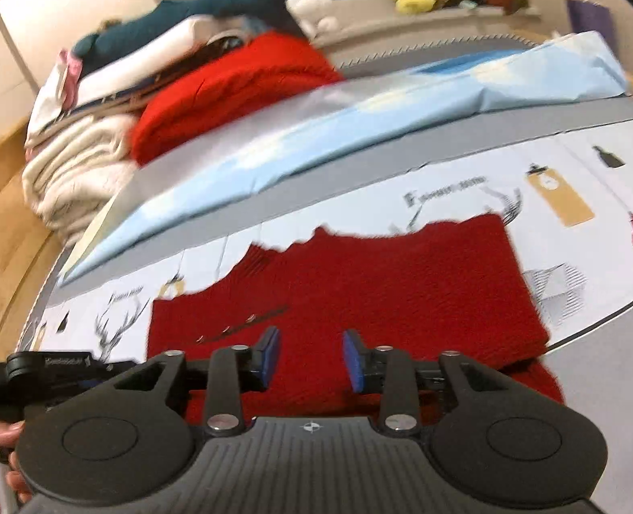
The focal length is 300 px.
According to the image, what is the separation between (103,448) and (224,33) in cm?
85.3

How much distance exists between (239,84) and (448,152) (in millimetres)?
453

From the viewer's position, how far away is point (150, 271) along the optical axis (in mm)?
537

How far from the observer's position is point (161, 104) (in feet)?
1.98

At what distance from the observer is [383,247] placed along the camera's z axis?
34.0 centimetres

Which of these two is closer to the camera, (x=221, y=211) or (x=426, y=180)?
(x=426, y=180)

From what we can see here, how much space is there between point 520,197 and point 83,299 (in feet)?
3.01

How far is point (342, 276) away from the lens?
0.33 m

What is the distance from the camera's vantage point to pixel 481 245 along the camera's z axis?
0.28 meters

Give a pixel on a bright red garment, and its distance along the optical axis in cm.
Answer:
(235, 91), 57.9 cm

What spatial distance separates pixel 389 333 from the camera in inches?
10.12

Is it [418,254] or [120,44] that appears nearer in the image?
[418,254]

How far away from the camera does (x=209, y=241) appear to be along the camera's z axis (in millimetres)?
520

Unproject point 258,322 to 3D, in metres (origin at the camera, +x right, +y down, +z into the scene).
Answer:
(-0.065, 0.073, 0.327)

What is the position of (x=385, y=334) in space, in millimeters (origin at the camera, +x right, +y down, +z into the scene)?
(61, 69, 257)

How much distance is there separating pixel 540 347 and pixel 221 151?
2.359 ft

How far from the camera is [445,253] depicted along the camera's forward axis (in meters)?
0.29

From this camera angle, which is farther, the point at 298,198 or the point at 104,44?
the point at 104,44
